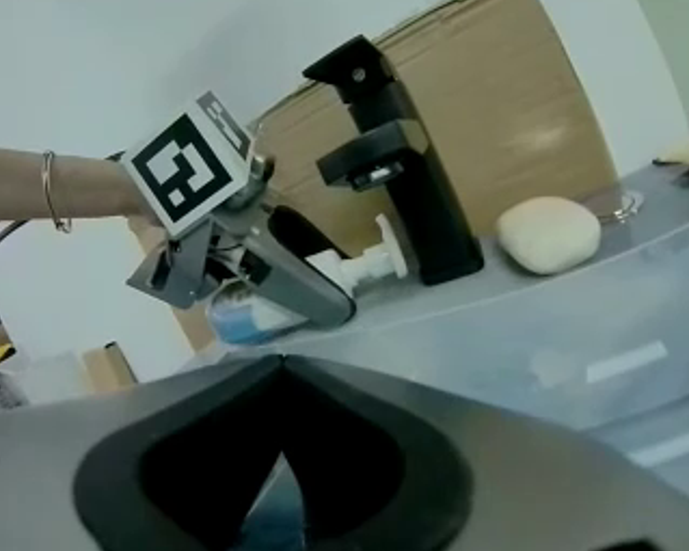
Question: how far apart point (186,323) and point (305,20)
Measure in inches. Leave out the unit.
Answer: 19.1

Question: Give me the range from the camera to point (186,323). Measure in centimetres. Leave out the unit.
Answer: 51.4

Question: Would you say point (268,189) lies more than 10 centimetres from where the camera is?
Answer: yes

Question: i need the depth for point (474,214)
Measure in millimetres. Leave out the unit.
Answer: 290

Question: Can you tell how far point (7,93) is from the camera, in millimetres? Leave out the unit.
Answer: 537

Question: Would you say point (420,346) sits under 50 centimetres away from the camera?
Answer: yes

